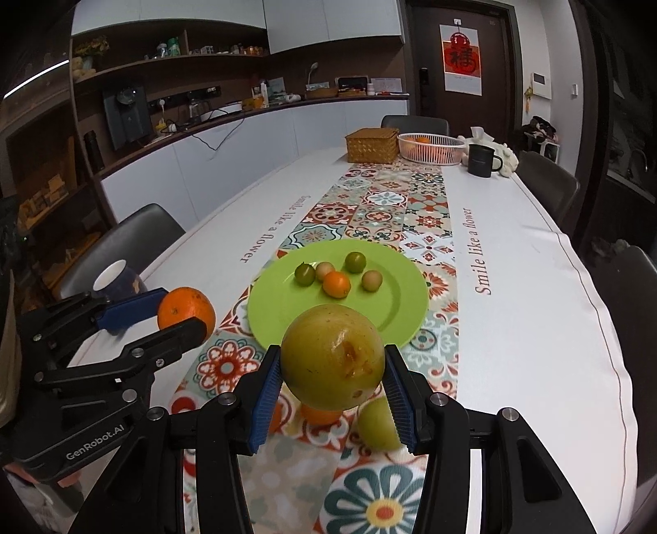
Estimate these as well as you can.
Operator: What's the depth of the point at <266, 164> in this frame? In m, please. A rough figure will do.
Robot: 1.51 m
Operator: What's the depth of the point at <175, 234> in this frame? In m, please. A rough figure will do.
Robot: 0.54 m
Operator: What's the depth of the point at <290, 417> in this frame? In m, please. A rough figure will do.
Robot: 0.21 m
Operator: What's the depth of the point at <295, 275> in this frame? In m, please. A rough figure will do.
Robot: 0.33 m
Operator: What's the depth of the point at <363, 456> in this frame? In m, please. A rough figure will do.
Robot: 0.18 m
